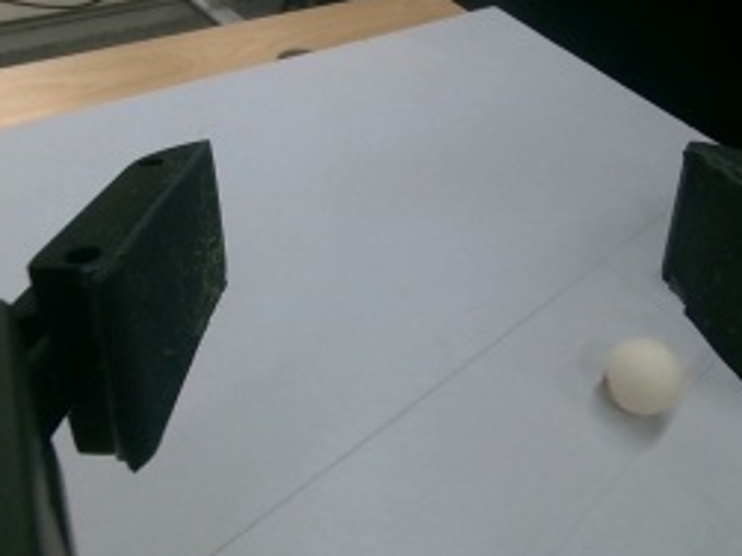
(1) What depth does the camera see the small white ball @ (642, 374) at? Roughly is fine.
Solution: 32 centimetres
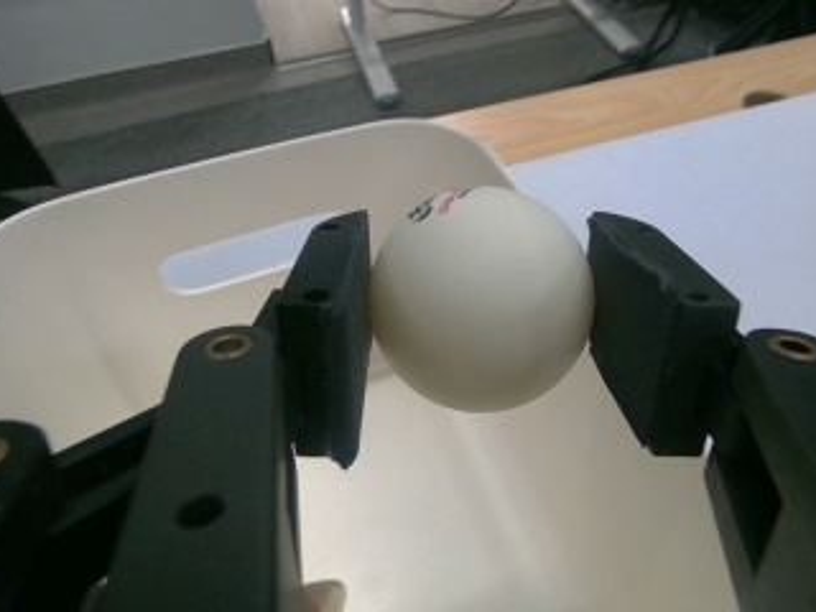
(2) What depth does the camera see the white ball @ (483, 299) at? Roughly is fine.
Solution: 10 centimetres
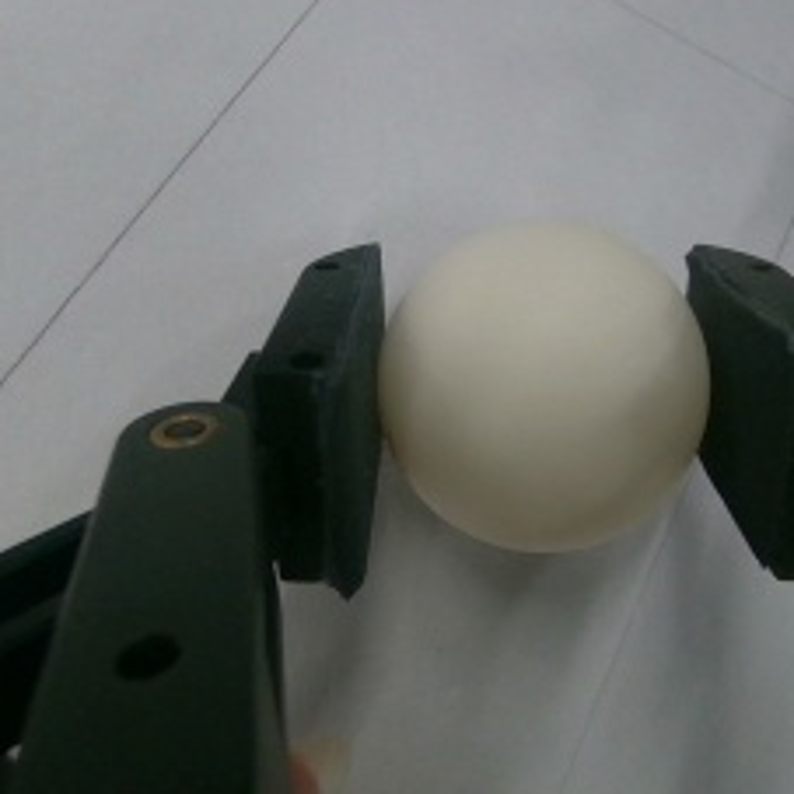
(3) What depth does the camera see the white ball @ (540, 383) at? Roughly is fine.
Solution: 9 centimetres
